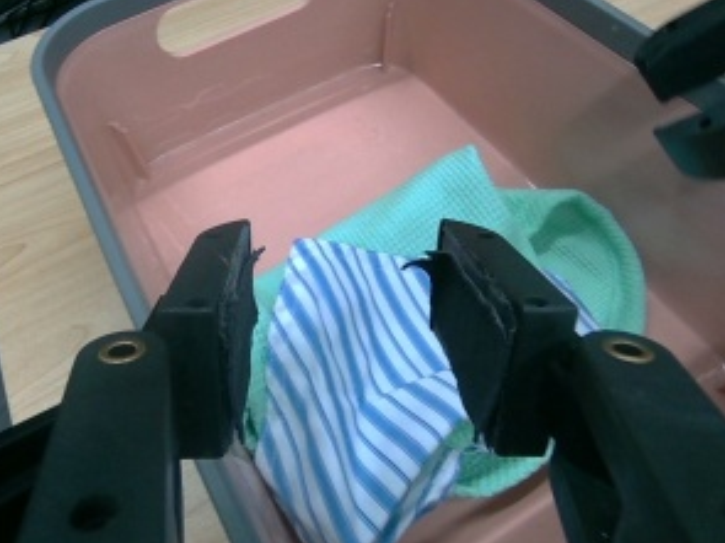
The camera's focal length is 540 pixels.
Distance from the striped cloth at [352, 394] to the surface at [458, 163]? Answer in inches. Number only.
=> 4.3
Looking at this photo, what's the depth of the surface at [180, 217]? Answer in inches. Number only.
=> 10.2
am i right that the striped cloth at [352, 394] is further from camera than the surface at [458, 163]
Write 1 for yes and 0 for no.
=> 0
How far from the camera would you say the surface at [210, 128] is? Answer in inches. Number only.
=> 11.1
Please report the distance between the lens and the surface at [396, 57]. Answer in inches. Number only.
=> 12.3
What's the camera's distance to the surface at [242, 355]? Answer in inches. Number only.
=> 3.7
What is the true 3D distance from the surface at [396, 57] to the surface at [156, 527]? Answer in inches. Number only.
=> 12.0
